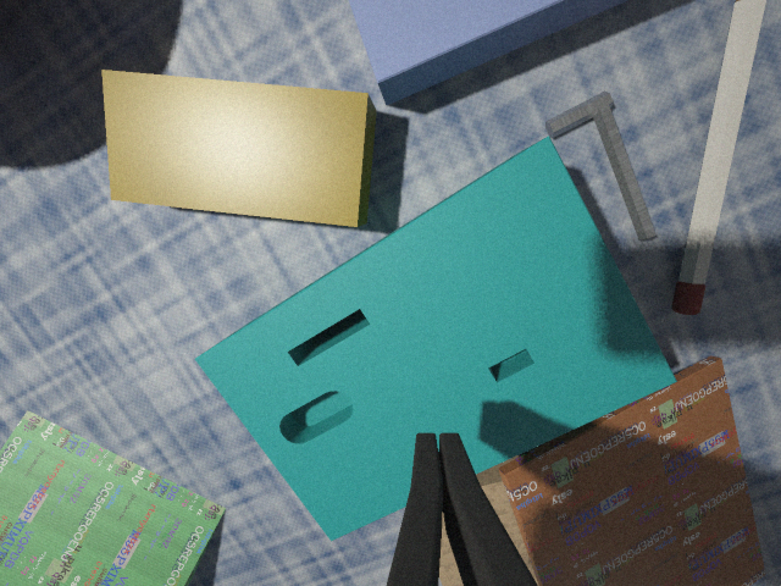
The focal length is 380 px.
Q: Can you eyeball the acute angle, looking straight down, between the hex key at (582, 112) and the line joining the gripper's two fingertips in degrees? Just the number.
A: 64
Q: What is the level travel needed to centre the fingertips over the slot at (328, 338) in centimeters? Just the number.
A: 4.1
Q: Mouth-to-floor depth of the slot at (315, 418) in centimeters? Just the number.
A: 1.2
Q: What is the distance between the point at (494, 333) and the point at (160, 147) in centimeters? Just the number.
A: 13.5
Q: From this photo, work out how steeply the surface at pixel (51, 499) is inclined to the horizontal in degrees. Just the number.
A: 25
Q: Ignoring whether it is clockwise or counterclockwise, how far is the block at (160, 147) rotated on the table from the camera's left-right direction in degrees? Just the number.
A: 6
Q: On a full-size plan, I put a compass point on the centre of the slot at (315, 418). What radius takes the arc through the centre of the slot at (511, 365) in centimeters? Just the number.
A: 7.2
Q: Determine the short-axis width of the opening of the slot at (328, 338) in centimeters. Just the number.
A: 0.6
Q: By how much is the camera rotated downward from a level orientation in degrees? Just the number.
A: 76
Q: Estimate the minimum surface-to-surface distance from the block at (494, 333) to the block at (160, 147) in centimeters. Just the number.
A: 0.9
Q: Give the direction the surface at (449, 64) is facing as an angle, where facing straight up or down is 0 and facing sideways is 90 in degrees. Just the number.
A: 90
